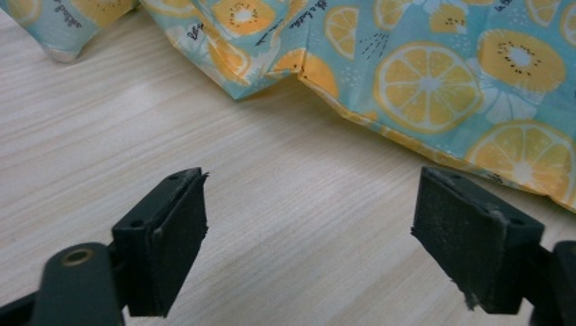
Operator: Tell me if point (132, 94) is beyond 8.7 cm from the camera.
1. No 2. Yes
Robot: 2.
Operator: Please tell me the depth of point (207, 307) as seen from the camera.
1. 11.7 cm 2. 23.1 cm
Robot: 1.
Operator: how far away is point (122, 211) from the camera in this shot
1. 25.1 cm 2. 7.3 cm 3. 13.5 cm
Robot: 3.
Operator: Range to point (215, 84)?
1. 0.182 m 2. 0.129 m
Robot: 1.
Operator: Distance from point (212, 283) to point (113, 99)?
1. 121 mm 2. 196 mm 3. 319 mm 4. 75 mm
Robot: 1.
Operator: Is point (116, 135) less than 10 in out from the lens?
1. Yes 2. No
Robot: 1.
